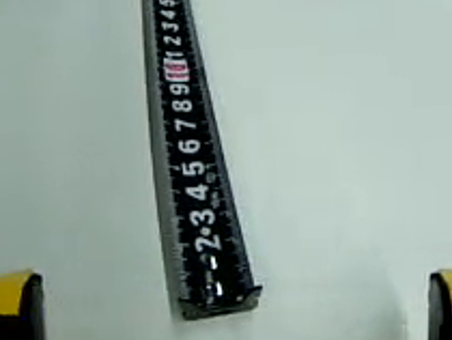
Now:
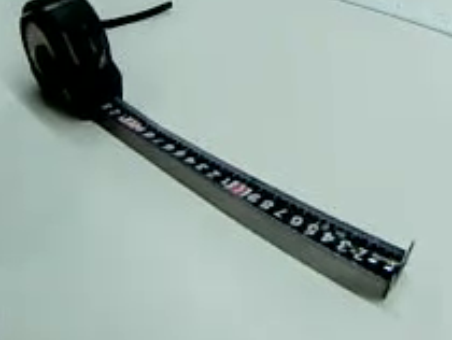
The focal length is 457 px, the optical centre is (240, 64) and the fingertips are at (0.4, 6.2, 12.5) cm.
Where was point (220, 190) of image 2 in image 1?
[158, 63]
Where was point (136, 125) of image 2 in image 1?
out of view
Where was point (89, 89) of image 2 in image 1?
out of view
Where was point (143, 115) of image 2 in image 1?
out of view
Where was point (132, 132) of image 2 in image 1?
out of view
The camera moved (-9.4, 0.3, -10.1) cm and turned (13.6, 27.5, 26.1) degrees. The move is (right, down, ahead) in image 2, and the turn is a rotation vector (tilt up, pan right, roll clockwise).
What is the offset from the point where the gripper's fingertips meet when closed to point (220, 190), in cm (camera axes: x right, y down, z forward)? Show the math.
Same point in image 1: (158, 63)
Lens distortion: small
Without the rotation = (158, 63) rotated by (-13.6, -27.5, -26.1) degrees = (-74, 292)
Disparity in x = -74 - 220 = -294 px
Pixels from centre = -74 - 240 = -314 px
Depth = (focal length · move right - pixels from centre · move ahead) / disparity = (457 · (-9.4) - (-314) · (-10.1)) / (-294) = (-4295.8 - 3171.4) / (-294) = -7467.2 / (-294) = 25.4 cm
Right of the camera ≈ -1.1 cm
Down from the camera ≈ 7.2 cm
Offset = (right, down, depth) - fingertips = (-1.1, 7.2, 25.4) - (0.4, 6.2, 12.5) = (-1.5, 1.0, 12.9) cm
If I closed now, would that point be between the fingertips? no
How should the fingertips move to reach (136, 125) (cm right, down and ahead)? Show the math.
Same point in image 1: out of view, so can't triangulate
Depth by eye ≈ 30.7 cm
Right of the camera ≈ -7.1 cm
Down from the camera ≈ 4.2 cm
Offset = (right, down, depth) - fingertips = (-7.1, 4.2, 30.7) - (0.4, 6.2, 12.5) = (-7.5, -2.0, 18.2) cm
If I closed now, would that point be between the fingertips? no
